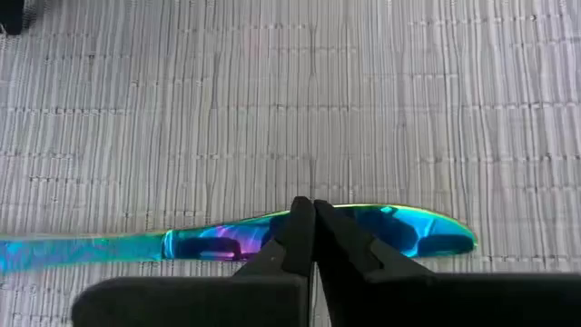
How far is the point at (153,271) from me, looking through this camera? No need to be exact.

13 cm.

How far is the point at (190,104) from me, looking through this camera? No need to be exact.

14 cm.

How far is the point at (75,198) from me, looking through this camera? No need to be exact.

14 cm.

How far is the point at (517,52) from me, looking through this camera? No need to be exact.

13 cm.

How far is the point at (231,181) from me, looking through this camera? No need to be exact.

13 cm.

